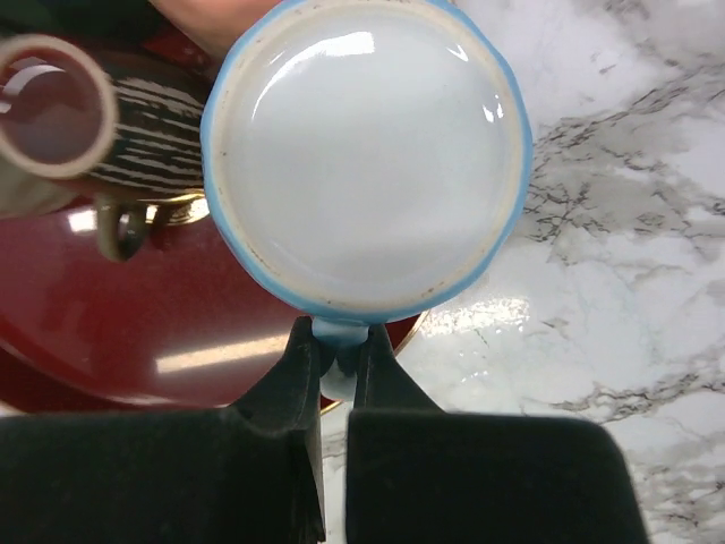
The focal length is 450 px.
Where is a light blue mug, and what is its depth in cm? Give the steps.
Position in the image: (366, 133)
Endpoints: (256, 24), (473, 280)
Size in pixels = sqrt((473 - 256)^2 + (280 - 24)^2) = 336 px
Physical size: about 7.7 cm
Depth = focal length * physical size / size in pixels = 450 * 7.7 / 336 = 10.3 cm
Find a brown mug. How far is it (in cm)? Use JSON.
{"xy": [99, 121], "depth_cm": 13.5}
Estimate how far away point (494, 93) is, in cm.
10.3
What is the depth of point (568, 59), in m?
0.21
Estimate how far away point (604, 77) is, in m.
0.22
